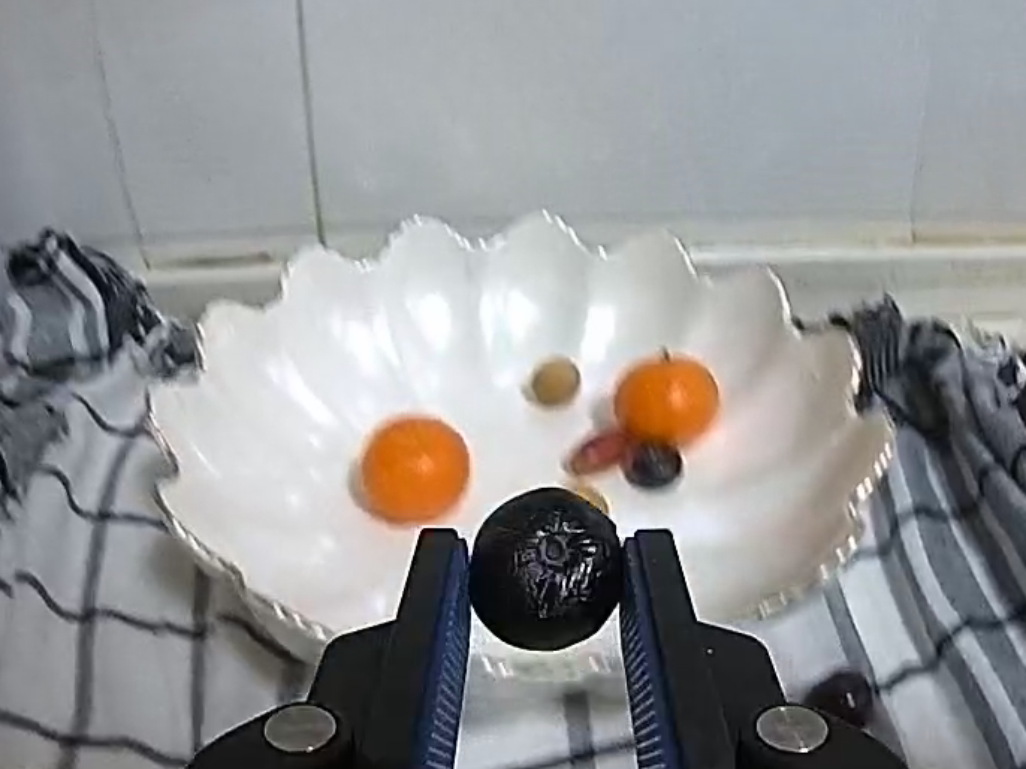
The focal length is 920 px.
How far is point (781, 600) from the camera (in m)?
0.27
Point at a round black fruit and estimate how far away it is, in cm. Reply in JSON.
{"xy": [548, 566], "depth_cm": 11.8}
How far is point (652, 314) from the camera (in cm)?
45.4
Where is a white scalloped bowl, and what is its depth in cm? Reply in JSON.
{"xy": [316, 353], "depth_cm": 41.4}
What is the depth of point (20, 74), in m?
0.42
